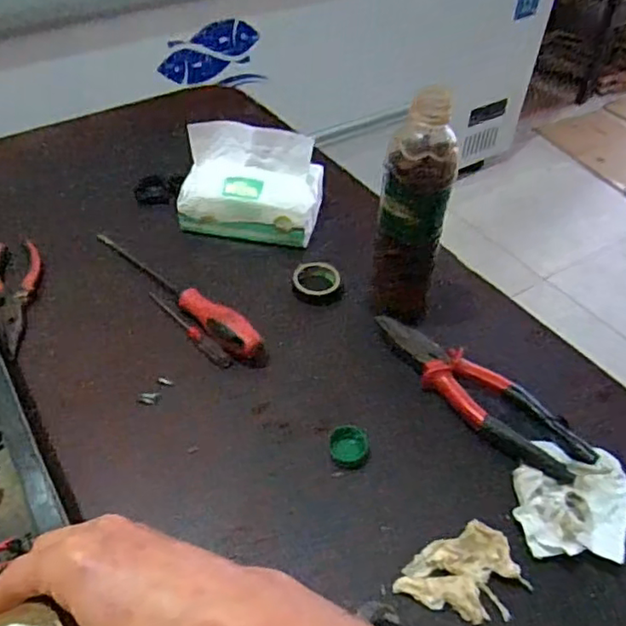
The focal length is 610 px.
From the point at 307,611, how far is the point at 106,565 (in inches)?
3.95

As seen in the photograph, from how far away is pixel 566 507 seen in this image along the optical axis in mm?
436

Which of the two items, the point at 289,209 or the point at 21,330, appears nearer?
the point at 21,330

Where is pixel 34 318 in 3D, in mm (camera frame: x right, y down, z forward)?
(-261, 5, 566)

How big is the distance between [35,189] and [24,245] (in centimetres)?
10.9

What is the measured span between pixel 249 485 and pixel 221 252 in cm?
26.8

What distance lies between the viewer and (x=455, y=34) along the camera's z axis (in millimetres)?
1931

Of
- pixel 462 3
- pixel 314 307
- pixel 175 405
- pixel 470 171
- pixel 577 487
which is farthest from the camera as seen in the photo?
pixel 470 171

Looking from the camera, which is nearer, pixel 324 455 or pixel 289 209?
pixel 324 455

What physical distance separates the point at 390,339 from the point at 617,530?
233 mm

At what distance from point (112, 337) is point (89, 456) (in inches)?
4.81

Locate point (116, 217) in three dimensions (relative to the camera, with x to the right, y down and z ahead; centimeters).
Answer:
(-22.1, -10.7, 68.0)

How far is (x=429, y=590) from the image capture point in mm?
400

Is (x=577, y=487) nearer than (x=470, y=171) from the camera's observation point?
Yes

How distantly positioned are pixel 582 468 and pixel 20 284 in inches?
21.00

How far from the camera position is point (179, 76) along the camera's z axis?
4.349 ft

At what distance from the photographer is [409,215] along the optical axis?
508mm

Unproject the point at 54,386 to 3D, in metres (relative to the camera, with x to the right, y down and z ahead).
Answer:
(-0.225, 0.064, 0.523)

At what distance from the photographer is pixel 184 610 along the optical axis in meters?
0.28

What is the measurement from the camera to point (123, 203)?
0.70 meters

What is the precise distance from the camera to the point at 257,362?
1.773ft

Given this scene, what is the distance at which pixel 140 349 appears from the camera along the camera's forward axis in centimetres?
55.3

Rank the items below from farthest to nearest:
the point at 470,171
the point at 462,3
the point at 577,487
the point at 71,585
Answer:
the point at 470,171 > the point at 462,3 > the point at 577,487 > the point at 71,585
